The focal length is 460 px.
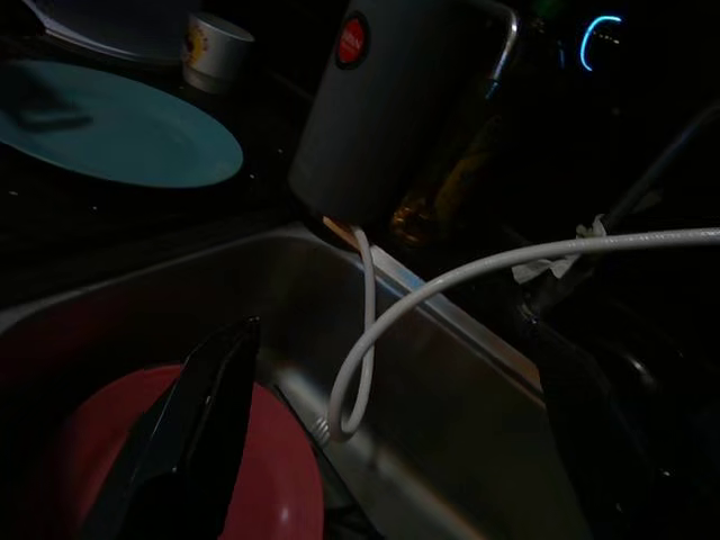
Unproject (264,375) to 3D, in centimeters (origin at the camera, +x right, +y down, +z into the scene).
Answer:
(-10.9, 13.2, 51.6)

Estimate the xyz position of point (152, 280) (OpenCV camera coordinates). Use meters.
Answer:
(-0.160, 0.017, 0.348)

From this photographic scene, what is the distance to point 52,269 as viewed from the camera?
11.11 inches

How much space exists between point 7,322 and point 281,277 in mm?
243

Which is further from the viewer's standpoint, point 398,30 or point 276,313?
point 276,313

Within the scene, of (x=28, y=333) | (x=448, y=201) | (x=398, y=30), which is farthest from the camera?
(x=448, y=201)

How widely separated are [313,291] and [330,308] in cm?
2.6

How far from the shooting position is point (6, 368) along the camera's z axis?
0.263m

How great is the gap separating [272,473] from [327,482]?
0.119 meters

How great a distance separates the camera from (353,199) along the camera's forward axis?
0.451 metres

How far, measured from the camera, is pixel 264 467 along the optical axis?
1.217 feet

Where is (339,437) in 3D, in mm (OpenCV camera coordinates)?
(-17, 142, 360)

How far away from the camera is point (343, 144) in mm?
425

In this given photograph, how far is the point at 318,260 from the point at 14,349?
10.55 inches

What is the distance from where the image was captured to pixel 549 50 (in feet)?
1.359

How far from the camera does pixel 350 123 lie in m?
0.414

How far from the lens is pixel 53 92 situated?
409mm

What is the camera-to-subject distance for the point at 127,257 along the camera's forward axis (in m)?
0.326

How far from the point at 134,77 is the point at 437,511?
0.599 meters

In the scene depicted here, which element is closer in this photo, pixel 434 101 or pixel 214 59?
pixel 434 101

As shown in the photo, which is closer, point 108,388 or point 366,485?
point 108,388

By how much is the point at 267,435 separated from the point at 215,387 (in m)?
0.336

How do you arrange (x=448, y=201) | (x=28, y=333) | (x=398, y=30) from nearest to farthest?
(x=28, y=333) < (x=398, y=30) < (x=448, y=201)
